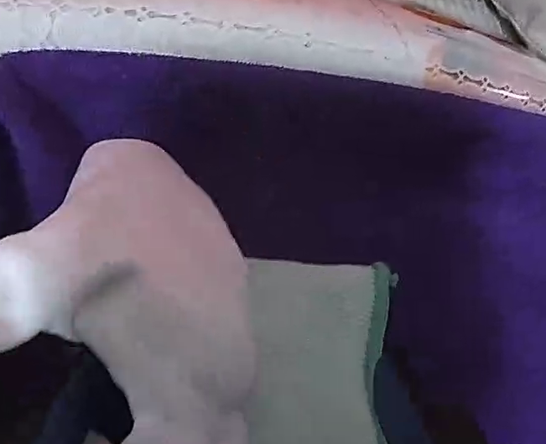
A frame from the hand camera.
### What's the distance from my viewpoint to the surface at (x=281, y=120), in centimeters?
16.1 centimeters

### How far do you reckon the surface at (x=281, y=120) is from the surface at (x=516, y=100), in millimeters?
111 millimeters

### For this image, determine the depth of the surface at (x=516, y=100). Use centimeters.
20.0 centimeters

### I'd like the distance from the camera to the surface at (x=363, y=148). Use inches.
6.9 inches

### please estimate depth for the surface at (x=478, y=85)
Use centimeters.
19.2 centimeters

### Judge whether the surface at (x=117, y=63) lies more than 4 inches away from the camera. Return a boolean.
true

